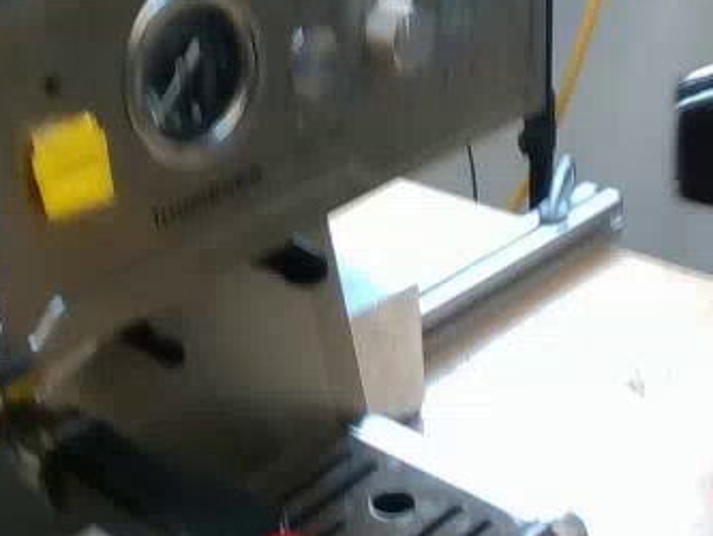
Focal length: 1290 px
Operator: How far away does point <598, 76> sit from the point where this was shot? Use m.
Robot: 1.655 m
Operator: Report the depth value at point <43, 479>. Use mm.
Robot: 334 mm
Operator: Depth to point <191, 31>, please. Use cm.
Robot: 32.9 cm
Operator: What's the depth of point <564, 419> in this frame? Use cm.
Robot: 68.5 cm
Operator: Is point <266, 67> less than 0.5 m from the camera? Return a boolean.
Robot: True
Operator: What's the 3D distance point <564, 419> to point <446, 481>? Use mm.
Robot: 157 mm
